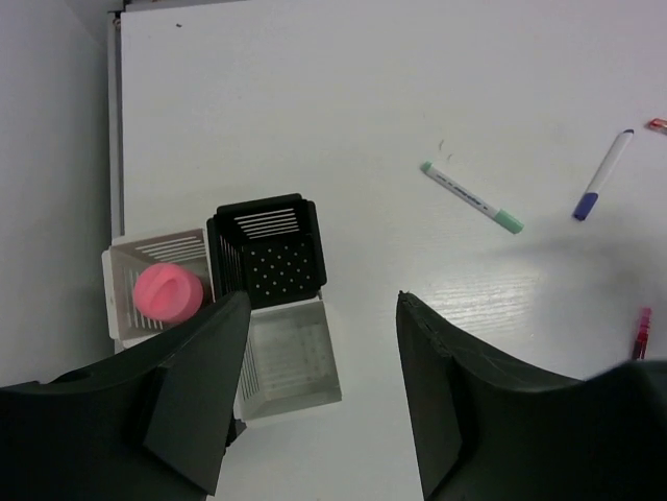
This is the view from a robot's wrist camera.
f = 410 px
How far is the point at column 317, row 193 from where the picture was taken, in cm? About 44 cm.
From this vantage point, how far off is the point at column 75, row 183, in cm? Estimated at 51 cm.
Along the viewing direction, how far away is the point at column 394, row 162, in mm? It's roughly 447 mm from the lens.
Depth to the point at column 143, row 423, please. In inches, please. About 3 in.
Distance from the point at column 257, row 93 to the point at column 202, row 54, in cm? Approximately 8 cm.
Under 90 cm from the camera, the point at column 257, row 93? Yes.
